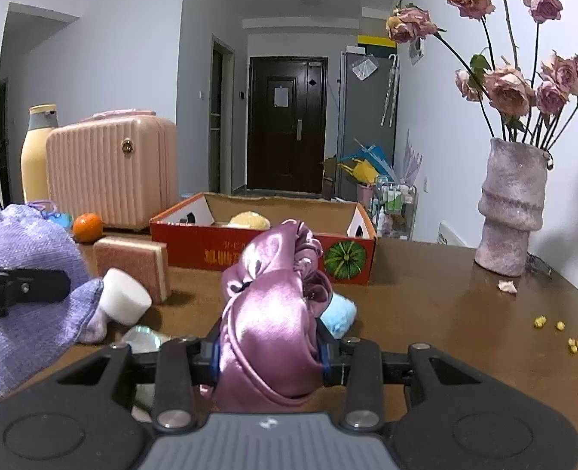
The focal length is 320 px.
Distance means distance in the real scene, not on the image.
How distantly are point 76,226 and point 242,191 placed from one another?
438.8cm

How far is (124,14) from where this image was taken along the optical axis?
7.653 feet

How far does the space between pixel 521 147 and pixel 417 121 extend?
71.83 inches

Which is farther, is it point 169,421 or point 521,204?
point 521,204

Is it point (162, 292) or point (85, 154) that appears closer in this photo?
point (162, 292)

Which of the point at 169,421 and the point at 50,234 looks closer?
the point at 169,421

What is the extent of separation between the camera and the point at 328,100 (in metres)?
4.483

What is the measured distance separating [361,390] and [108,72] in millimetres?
3491

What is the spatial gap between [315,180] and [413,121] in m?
2.772

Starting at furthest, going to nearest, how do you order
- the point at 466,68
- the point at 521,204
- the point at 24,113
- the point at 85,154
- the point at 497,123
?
the point at 24,113 > the point at 497,123 > the point at 85,154 > the point at 521,204 > the point at 466,68

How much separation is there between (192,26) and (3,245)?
3292mm

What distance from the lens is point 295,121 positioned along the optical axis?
4.638 m

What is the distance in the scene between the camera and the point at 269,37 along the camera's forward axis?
166.46 inches

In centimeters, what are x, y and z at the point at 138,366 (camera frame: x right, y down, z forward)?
(-4.6, 4.0, 8.4)

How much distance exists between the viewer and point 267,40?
167.26 inches

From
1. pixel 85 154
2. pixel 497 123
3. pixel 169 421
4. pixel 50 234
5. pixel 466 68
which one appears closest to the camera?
pixel 169 421

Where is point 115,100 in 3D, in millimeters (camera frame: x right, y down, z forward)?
(-1686, -1352, 2628)

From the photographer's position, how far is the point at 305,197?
4810 millimetres

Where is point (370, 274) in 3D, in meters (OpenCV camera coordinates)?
(0.126, 0.059, 0.480)

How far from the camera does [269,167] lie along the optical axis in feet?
16.121

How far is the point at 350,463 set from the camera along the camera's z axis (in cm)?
4.3

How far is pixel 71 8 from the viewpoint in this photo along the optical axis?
7.210ft

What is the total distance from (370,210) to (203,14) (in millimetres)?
2645
